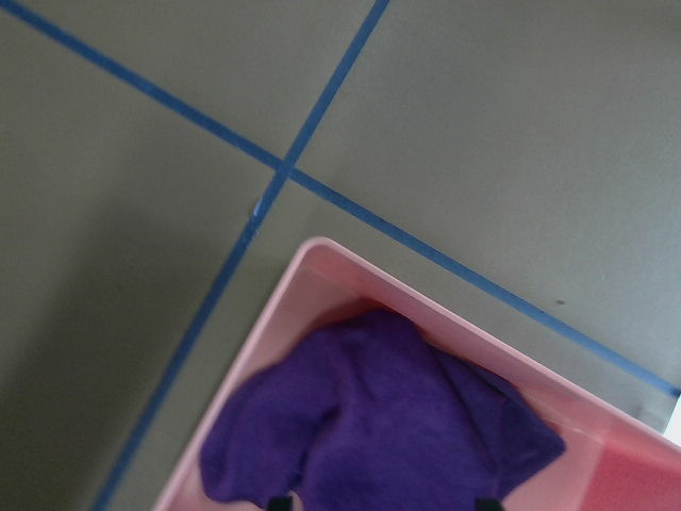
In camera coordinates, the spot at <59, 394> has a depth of 0.35 m.
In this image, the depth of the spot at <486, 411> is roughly 0.39 m.
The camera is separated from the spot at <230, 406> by 0.36 m.
